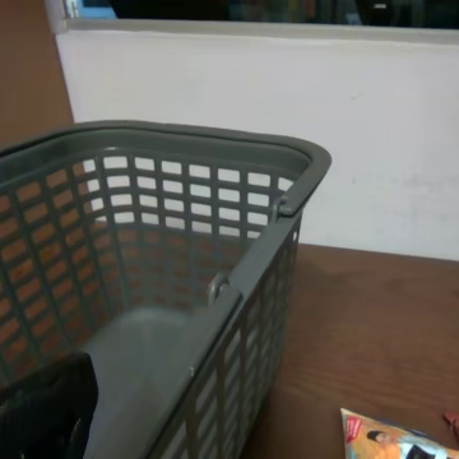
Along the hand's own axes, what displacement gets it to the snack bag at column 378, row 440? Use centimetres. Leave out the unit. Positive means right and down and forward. (+7.7, +25.8, +17.7)
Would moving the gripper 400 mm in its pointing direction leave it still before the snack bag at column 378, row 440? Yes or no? no
